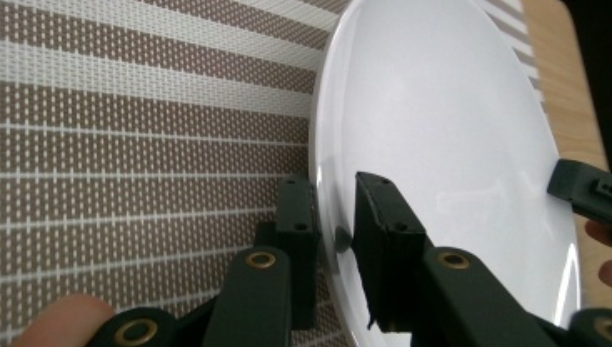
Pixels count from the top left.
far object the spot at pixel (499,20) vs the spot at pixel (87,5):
The spot at pixel (499,20)
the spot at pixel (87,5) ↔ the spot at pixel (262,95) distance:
2.5 inches
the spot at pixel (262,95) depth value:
5.6 inches
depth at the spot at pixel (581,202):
8.4 inches
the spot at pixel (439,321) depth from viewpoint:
2.4 inches
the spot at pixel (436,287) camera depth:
2.5 inches
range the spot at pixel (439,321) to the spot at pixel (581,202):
8.1 inches
